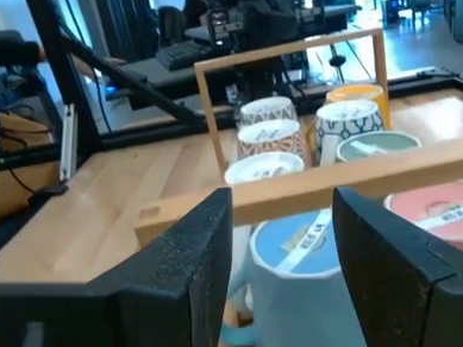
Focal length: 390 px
- How far does the arm still need to advance before the fingertips are even with the blue mug @ (305, 316) in cm? Round it. Write numbers in words.
- Six centimetres.
- lateral delta fingertips to the blue mug @ (305, 316)
Give it in cm. Round it. Write numbers in words.
- Right by two centimetres.
- Vertical offset of the blue mug @ (305, 316) w.r.t. gripper axis, tool frame. Give it in cm. Round it. Write numbers in words.
- Down by eleven centimetres.
